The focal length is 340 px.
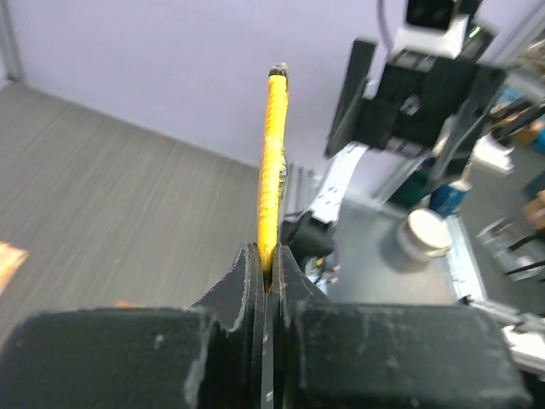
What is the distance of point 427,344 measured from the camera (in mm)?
32

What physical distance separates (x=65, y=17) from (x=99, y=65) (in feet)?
0.354

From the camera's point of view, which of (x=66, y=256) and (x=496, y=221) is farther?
(x=496, y=221)

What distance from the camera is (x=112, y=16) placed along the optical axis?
0.698 metres

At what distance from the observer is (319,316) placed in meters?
0.035

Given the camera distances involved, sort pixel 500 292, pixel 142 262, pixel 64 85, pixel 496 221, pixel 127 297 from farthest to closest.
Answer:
pixel 496 221
pixel 500 292
pixel 64 85
pixel 142 262
pixel 127 297

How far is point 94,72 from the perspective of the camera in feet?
2.617

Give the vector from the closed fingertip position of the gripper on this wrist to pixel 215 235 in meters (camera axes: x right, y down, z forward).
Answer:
(-0.121, 0.045, 0.576)

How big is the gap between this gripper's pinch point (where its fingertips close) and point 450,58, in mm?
261

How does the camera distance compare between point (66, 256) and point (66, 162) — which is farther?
point (66, 162)

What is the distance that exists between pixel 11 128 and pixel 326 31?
708mm

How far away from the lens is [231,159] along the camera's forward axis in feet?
2.932

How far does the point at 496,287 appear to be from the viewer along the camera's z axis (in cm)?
208.3

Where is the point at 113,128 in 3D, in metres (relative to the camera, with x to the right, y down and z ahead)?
(-0.396, -0.194, 0.824)

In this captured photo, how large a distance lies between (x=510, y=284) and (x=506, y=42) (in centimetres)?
203.6

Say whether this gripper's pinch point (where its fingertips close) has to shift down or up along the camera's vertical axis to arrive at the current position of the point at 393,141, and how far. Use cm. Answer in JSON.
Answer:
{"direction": "up", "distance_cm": 8.6}

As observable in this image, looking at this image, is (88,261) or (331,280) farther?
(331,280)

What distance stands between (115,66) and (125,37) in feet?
0.271

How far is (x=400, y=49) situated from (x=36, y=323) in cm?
35.9

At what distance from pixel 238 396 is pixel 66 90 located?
99.4 centimetres

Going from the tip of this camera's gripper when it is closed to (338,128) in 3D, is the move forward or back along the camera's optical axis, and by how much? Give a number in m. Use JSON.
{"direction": "forward", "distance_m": 0.147}

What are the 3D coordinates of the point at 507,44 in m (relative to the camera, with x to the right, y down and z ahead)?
(0.456, -0.314, 0.643)

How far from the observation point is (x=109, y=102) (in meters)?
0.853

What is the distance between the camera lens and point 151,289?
23.85 inches

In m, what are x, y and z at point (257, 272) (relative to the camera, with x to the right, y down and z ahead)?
(-0.005, 0.022, 0.111)

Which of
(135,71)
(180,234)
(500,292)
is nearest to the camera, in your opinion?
(180,234)

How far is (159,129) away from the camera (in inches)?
34.37
